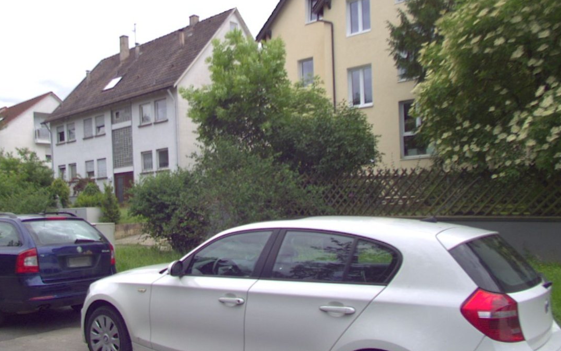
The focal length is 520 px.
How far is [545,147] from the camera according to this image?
9388mm

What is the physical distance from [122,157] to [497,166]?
25.8 m

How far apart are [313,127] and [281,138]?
429 cm

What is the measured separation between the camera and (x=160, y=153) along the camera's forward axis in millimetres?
29671

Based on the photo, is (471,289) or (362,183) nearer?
(471,289)

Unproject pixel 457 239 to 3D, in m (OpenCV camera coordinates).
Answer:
(3.39, 1.24, 10.85)

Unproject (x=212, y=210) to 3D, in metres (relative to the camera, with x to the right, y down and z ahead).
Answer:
(-1.48, 0.73, 11.20)

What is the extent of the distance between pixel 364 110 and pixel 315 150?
1058 cm

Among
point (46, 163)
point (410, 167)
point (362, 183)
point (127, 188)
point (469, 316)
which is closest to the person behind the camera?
point (469, 316)

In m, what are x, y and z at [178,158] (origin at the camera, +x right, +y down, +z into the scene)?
(-5.75, -0.96, 28.79)

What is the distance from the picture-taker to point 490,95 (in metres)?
9.89

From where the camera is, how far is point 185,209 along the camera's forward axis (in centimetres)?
1218

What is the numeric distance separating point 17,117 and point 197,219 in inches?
1821

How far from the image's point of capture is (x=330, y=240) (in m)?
12.3

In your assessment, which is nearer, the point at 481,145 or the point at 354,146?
the point at 481,145

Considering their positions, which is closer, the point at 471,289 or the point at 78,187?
the point at 471,289

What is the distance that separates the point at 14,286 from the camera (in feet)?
18.8

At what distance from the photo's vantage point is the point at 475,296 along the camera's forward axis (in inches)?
130

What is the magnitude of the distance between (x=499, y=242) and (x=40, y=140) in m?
42.2

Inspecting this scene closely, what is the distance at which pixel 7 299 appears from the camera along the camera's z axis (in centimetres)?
578

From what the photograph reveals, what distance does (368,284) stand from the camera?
3672 millimetres

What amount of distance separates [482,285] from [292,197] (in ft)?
31.0

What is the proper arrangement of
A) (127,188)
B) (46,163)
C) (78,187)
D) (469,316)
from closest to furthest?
1. (469,316)
2. (127,188)
3. (78,187)
4. (46,163)
